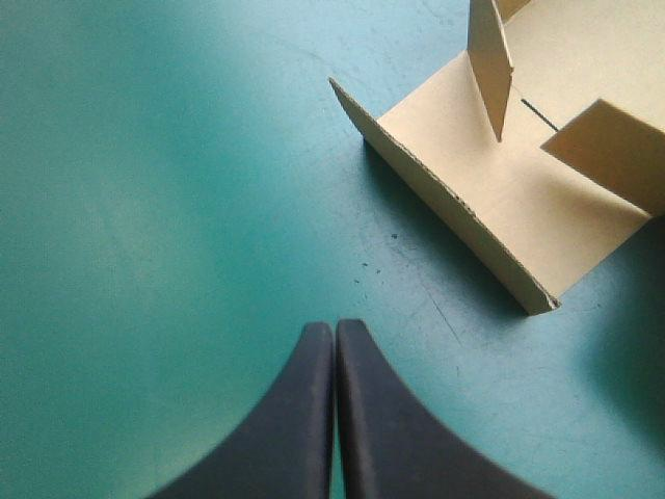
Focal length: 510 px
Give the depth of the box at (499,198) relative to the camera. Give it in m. around 0.37 m
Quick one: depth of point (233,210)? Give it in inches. around 16 in
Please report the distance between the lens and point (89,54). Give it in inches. around 19 in
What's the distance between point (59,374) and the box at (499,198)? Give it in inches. around 14 in
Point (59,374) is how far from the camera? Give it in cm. around 39 cm
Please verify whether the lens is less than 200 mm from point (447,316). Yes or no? no
